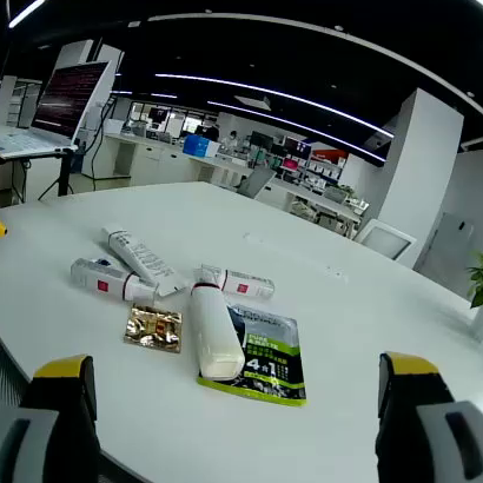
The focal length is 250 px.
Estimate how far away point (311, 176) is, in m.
4.82
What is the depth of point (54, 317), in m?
0.21
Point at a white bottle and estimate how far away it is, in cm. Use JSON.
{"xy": [218, 348], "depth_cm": 21.9}
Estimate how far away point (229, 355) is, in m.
0.22
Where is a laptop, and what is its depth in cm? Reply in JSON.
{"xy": [73, 84], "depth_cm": 46.6}
